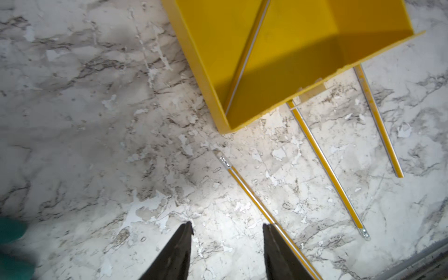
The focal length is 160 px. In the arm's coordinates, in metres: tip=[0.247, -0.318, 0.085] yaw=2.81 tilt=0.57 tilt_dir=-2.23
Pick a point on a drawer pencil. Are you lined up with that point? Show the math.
Drawer pencil: at (246, 55)
Going straight down, the gripper lands at: (212, 198)
Gap right in the image ≈ 0.035 m
Gap up in the image ≈ 0.143 m
Image right, in the arm's axes = (cos(yaw), sin(yaw)) = (cos(2.81), sin(2.81)) = (-0.946, 0.326)
Image up, in the arm's axes = (-sin(yaw), cos(yaw)) = (-0.326, -0.946)
Move = gap right · image right + gap up · image up = 0.035 · (-0.946, 0.326) + 0.143 · (-0.326, -0.946) = (-0.080, -0.124) m
Target = tip + move = (0.247, -0.318) + (-0.080, -0.124) = (0.167, -0.442) m
Distance to move = √((-0.080)² + (-0.124)²) = 0.148 m
Lined up (within 0.02 m)? 0.148 ≥ 0.02, so no
